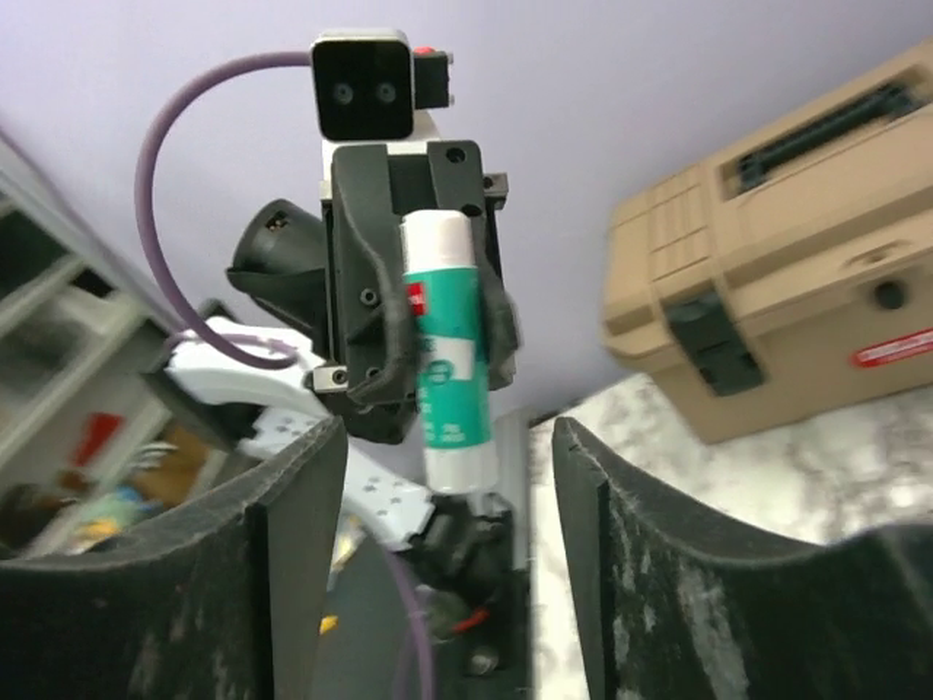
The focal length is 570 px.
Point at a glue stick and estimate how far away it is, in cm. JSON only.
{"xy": [442, 276], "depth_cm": 14.8}
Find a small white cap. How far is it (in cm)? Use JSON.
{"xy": [435, 236], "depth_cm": 14.9}
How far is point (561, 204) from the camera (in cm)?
70.1
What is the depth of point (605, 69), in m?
0.61
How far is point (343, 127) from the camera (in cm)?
24.7
